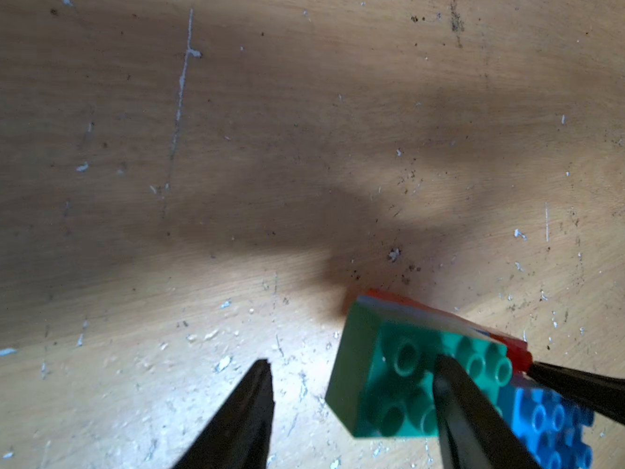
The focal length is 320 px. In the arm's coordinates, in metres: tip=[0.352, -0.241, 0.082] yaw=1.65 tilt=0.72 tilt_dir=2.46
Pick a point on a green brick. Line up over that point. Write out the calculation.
Green brick: at (379, 381)
Going straight down, the gripper lands at: (346, 372)
Error right in the picture ≈ 0.006 m
Error up in the picture ≈ 0.000 m
Picture right, in the arm's axes = (cos(yaw), sin(yaw)) = (cos(1.65), sin(1.65)) = (-0.079, 0.997)
Picture up, in the arm's axes = (-sin(yaw), cos(yaw)) = (-0.997, -0.079)
Move = error right × picture right + error up × picture up = 0.006 × (-0.079, 0.997) + 0.000 × (-0.997, -0.079) = (0.000, 0.006) m
Goal = tip + move = (0.352, -0.241) + (0.000, 0.006) = (0.352, -0.235) m
Length of the move = √(0.000² + 0.006²) = 0.006 m
Already lined up (within 0.02 m)? 0.006 < 0.02, so yes
